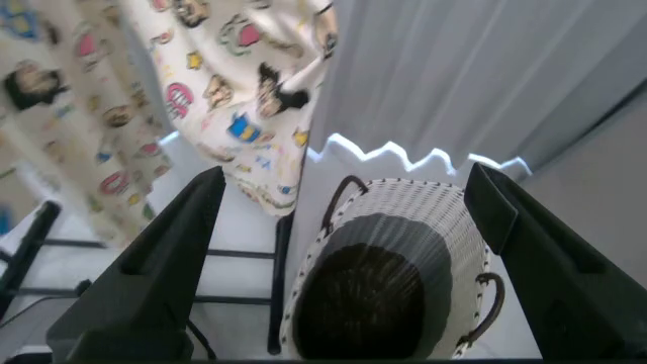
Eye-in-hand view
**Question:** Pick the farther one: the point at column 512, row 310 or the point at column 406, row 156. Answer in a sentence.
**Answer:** That's the point at column 406, row 156.

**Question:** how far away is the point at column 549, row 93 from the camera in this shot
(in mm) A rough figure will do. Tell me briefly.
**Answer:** Approximately 1206 mm.

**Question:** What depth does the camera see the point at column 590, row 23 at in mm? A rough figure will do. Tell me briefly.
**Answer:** 979 mm or so.

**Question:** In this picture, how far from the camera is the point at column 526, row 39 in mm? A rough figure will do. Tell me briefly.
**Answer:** 1015 mm from the camera.

